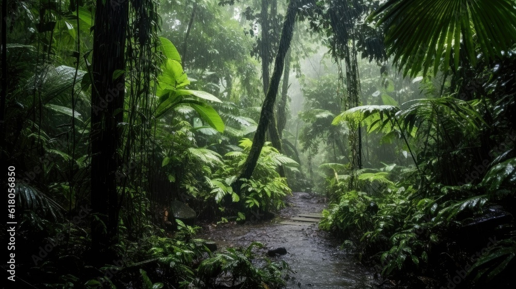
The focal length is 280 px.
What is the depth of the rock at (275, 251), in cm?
399.4
